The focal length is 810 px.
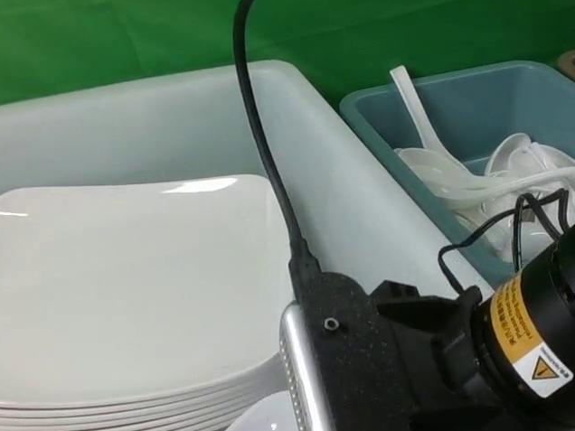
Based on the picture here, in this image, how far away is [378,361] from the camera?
25.3cm

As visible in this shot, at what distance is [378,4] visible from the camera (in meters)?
0.761

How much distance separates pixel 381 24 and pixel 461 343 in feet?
1.809

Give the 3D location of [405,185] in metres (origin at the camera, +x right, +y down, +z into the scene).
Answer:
(0.096, -0.024, 0.658)

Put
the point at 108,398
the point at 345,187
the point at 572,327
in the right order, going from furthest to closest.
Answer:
1. the point at 345,187
2. the point at 108,398
3. the point at 572,327

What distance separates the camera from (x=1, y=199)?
26.87 inches

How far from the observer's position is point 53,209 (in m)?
0.685

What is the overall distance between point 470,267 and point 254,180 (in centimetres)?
24.8

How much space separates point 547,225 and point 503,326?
1.436ft

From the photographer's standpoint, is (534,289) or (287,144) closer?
(534,289)

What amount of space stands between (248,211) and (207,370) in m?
0.175

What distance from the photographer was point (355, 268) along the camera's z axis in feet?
1.982

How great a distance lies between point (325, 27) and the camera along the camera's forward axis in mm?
756

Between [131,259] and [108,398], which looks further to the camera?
[131,259]

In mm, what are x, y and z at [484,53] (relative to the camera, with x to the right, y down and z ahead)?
(199, -164, 825)

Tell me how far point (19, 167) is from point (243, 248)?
20.0 cm

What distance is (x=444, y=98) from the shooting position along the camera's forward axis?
81.4cm

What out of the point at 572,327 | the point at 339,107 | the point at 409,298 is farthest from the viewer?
the point at 339,107

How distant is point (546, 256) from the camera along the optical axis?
26.8 centimetres

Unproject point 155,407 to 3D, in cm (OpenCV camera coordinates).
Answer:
(-8.1, 12.0, 51.1)

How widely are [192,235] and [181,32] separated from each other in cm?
18.4

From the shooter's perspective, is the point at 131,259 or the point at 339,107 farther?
the point at 339,107

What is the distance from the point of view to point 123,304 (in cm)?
60.5
